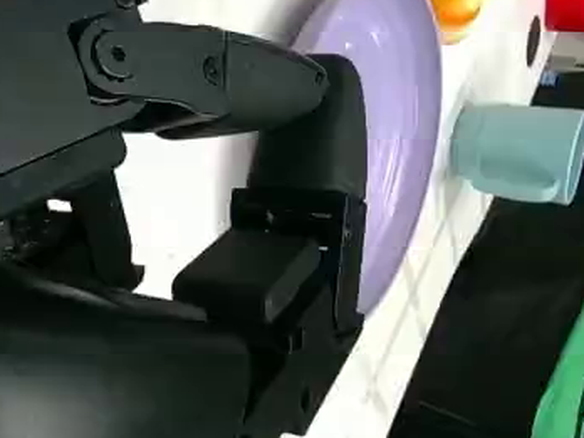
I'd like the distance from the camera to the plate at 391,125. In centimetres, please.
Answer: It's roughly 41.3 centimetres from the lens.
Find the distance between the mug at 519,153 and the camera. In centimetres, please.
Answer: It's roughly 53.0 centimetres from the lens.
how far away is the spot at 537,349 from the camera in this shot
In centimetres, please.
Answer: Maybe 92.5 centimetres.
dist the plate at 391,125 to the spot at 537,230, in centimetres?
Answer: The distance is about 69.8 centimetres.
